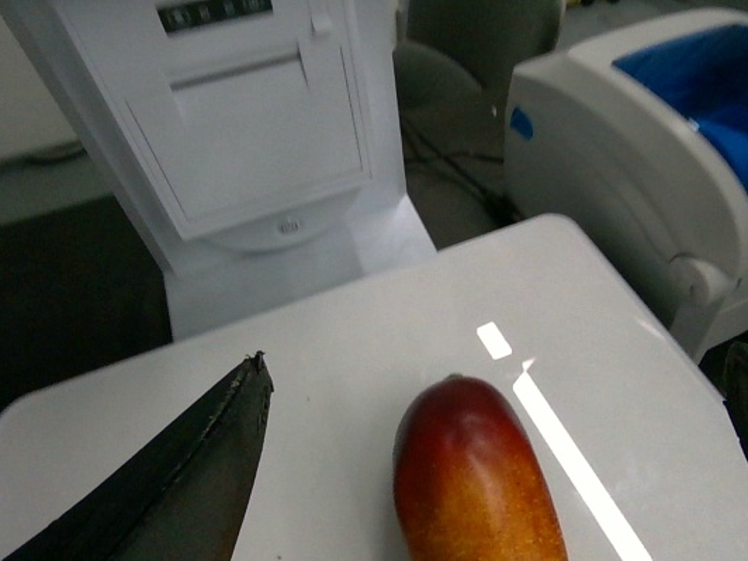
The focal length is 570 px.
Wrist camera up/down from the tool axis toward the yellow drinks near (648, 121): Not found
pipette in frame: No
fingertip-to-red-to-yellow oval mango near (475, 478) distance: 12.5 cm
